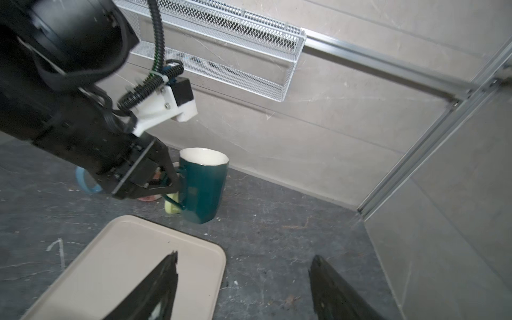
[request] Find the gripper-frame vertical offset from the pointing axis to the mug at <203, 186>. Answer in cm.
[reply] 6.9 cm down
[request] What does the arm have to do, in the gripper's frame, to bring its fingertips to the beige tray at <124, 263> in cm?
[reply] 24.1 cm to the left / 23.9 cm down / 16.7 cm forward
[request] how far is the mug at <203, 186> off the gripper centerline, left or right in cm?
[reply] 6.9 cm to the left
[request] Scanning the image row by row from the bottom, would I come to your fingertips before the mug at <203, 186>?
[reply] Yes
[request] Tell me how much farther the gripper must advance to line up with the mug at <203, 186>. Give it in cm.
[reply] Approximately 16.9 cm
